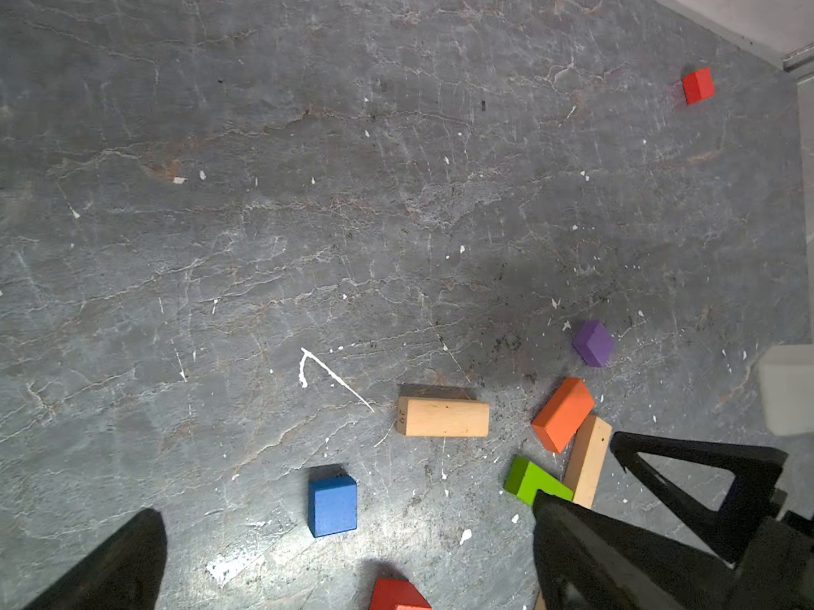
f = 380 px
If the camera pans steadily, which direction, right or left, makes the orange block at column 568, row 409 drop out of view soonest?
Answer:
left
Swiping the orange block at column 568, row 409 away from the gripper: left or right, from the camera's view?
Answer:
right
If the photo is rotated 180 degrees, on which side of the blue cube at column 334, row 493 does the purple cube at column 594, row 343 appear, right or left?
Answer:
left
If the purple cube at column 594, row 343 is tapped gently on its left side as the camera sees it, so it shifts a bit, are the blue cube at column 334, row 493 and the purple cube at column 594, row 343 closer together or further apart afterwards?
Answer:
further apart
